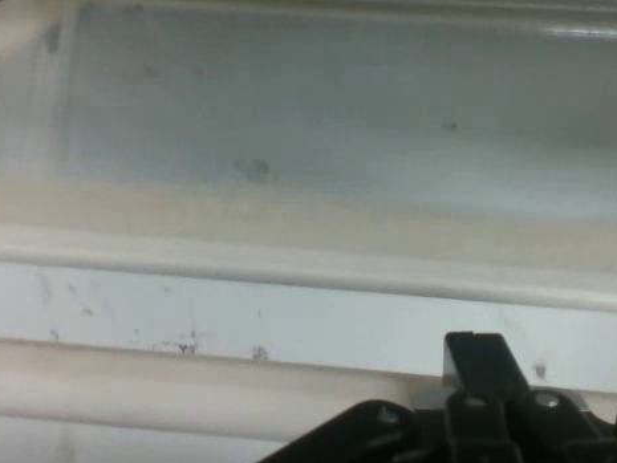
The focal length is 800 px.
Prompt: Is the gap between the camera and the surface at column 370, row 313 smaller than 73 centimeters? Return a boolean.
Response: true

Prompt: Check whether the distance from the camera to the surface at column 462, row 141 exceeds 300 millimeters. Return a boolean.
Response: true

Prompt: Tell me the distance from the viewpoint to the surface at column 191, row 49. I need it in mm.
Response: It's about 451 millimeters away.

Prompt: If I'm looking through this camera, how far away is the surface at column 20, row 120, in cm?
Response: About 45.0 centimeters from the camera.

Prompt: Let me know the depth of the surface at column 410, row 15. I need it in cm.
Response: It's about 43.9 centimeters away.

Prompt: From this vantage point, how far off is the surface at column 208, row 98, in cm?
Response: I'd say 43.6 centimeters.

